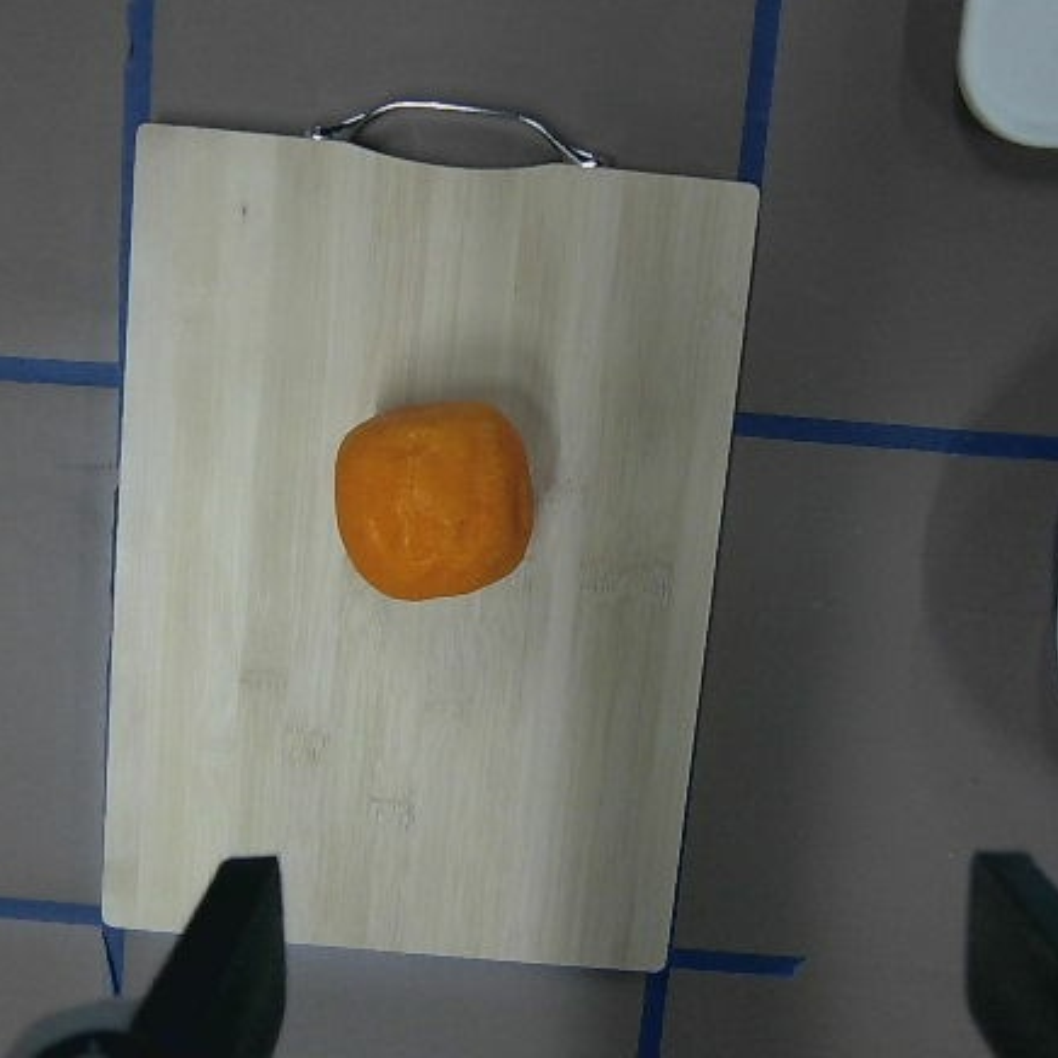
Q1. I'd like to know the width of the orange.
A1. 6.9 cm

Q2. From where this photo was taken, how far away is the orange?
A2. 38.4 cm

